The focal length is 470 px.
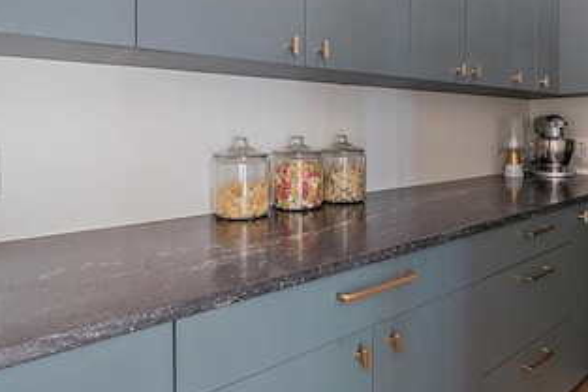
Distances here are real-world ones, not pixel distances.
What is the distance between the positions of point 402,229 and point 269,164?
0.58 metres

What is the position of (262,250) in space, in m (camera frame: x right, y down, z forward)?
(-0.07, 0.12, 1.19)

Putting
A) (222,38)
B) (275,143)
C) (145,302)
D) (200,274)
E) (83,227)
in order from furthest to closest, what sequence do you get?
1. (275,143)
2. (83,227)
3. (222,38)
4. (200,274)
5. (145,302)

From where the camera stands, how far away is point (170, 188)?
5.09ft

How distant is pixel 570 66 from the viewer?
226 cm

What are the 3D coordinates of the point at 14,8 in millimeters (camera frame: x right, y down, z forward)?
(-535, -373, 945)

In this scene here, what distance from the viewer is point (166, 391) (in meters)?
0.87

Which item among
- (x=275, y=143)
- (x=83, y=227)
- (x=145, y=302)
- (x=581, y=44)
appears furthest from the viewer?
(x=581, y=44)

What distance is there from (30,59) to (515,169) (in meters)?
2.26

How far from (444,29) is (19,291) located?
1.55 meters

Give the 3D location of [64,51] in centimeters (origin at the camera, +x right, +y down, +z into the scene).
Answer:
(-55, -36, 118)

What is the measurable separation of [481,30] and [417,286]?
124 cm

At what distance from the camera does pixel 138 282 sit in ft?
3.19

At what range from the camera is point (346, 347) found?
111 centimetres

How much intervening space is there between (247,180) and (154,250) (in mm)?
426

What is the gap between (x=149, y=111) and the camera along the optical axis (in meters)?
1.48

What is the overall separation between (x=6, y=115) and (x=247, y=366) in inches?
34.9

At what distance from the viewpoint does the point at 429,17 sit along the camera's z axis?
1.64 metres

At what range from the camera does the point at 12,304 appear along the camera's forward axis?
89cm

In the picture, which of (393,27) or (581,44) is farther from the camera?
(581,44)

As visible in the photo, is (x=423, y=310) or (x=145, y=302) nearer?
(x=145, y=302)

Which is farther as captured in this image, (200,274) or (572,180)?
(572,180)

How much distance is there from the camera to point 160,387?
34.1 inches
